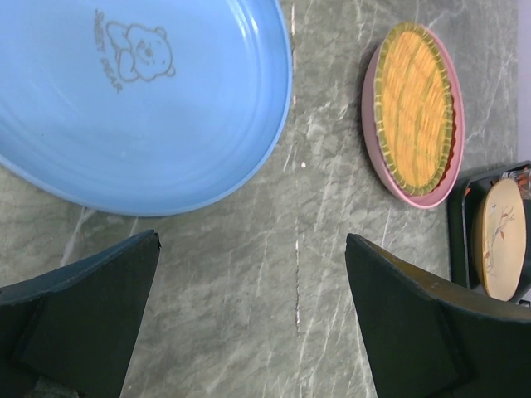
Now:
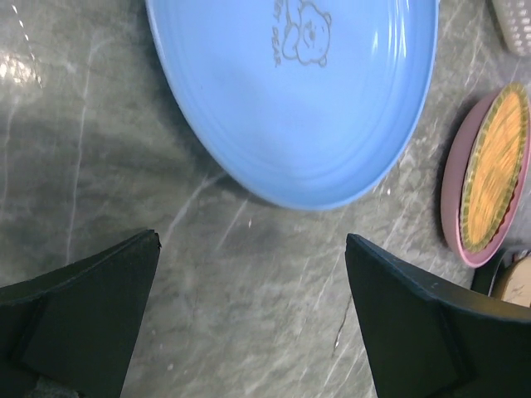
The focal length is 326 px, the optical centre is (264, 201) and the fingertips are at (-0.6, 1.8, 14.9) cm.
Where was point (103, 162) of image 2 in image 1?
out of view
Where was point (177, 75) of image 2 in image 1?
out of view
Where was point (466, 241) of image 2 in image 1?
[405, 187]
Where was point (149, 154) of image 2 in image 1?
[14, 208]
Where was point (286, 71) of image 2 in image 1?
[132, 93]
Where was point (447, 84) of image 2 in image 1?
[335, 45]
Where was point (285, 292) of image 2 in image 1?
[216, 288]
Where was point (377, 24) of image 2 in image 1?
[220, 18]
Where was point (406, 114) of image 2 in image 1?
[277, 90]
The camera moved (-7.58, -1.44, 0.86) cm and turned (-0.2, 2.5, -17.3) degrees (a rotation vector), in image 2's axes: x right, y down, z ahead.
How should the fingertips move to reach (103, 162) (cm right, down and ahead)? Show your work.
Same point in image 1: out of view, so can't triangulate
Estimated depth ≈ 13.6 cm
Right of the camera = (x - centre x) * depth / focal length = (103 - 264) * 13.6 / 326 = -6.7 cm
Down from the camera = (y - centre y) * depth / focal length = (162 - 201) * 13.6 / 326 = -1.6 cm
From the fingertips = (right, down, depth) - fingertips = (-6.7, -1.6, 13.6) - (-0.6, 1.8, 14.9) = (-6.1, -3.4, -1.3) cm
Between the fingers? no
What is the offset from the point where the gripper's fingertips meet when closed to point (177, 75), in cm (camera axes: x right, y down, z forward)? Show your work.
Same point in image 1: out of view, so can't triangulate
Estimated depth ≈ 13.2 cm
Right of the camera = (x - centre x) * depth / focal length = (177 - 264) * 13.2 / 326 = -3.5 cm
Down from the camera = (y - centre y) * depth / focal length = (75 - 201) * 13.2 / 326 = -5.1 cm
From the fingertips = (right, down, depth) - fingertips = (-3.5, -5.1, 13.2) - (-0.6, 1.8, 14.9) = (-2.9, -6.9, -1.7) cm
Between the fingers? no
